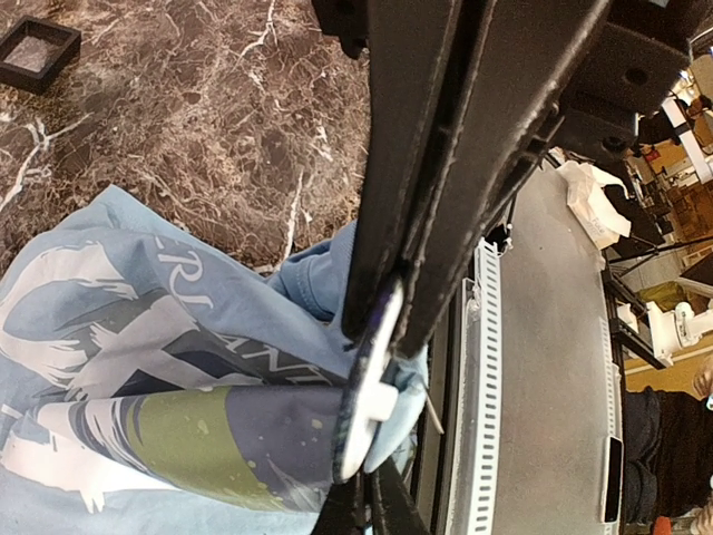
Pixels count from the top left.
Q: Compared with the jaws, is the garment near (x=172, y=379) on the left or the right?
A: left
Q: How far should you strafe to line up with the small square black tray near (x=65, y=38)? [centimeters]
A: left: 25.5
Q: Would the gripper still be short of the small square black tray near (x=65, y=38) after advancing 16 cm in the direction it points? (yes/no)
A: yes
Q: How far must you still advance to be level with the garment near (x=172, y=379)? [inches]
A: 2.6
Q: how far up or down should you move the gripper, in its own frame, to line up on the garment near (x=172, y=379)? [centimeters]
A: down: 3.0
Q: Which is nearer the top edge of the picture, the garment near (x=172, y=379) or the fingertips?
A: the garment near (x=172, y=379)
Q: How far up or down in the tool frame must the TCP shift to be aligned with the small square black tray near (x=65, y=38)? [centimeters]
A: up: 17.6
